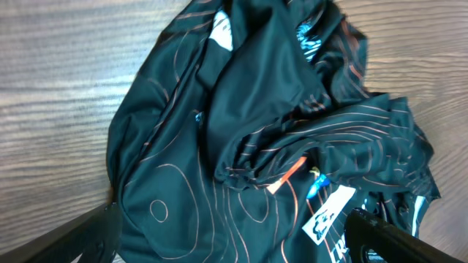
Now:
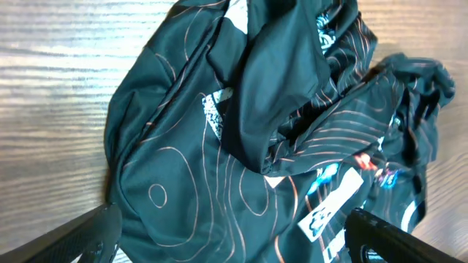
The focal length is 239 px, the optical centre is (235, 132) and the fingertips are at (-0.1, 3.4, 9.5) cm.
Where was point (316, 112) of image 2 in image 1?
[307, 118]
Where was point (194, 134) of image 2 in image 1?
[190, 150]
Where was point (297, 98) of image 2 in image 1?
[279, 105]
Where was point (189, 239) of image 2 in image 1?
[192, 250]
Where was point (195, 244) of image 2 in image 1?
[198, 255]
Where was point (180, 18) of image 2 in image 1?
[169, 43]
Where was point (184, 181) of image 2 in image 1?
[183, 195]
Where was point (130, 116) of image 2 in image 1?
[129, 139]
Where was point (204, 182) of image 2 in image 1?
[203, 194]
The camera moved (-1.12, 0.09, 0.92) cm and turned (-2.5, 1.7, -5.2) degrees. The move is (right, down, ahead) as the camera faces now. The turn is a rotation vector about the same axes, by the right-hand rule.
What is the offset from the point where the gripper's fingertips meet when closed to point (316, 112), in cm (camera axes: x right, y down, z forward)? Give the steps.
Same point in image 1: (307, 118)
Lens distortion: small
With the camera's turn undone = (307, 118) rotated by (2.5, -1.7, 5.2) degrees = (301, 114)
Parallax in x = 301 - 316 = -15 px
Pixels from centre = 301 - 235 = 66 px
Depth = (focal length * move right - pixels from centre * move ahead) / parallax = (239 * (-1.12) - 66 * 0.92) / (-15) = (-267.68 - 60.72) / (-15) = -328.4 / (-15) = 21.9 cm
Right of the camera = (x - centre x) * depth / focal length = (316 - 235) * 21.9 / 239 = 7.4 cm
Down from the camera = (y - centre y) * depth / focal length = (112 - 132) * 21.9 / 239 = -1.8 cm
From the fingertips = (right, down, depth) - fingertips = (7.4, -1.8, 21.9) - (-0.1, 3.4, 9.5) = (7.5, -5.2, 12.4) cm
Would closing now pinch that exact spot? no
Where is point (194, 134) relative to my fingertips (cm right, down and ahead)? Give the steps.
Same point in image 1: (190, 150)
Lens distortion: small
With the camera's turn undone = (190, 150) rotated by (2.5, -1.7, 5.2) degrees = (182, 135)
Parallax in x = 182 - 194 = -12 px
Pixels from centre = 182 - 235 = -53 px
Depth = (focal length * move right - pixels from centre * move ahead) / parallax = (239 * (-1.12) - (-53) * 0.92) / (-12) = (-267.68 - (-48.76)) / (-12) = -218.92 / (-12) = 18.2 cm
Right of the camera = (x - centre x) * depth / focal length = (194 - 235) * 18.2 / 239 = -3.1 cm
Down from the camera = (y - centre y) * depth / focal length = (134 - 132) * 18.2 / 239 = 0.2 cm
From the fingertips = (right, down, depth) - fingertips = (-3.1, 0.2, 18.2) - (-0.1, 3.4, 9.5) = (-3.0, -3.2, 8.7) cm
Would closing now pinch that exact spot? no
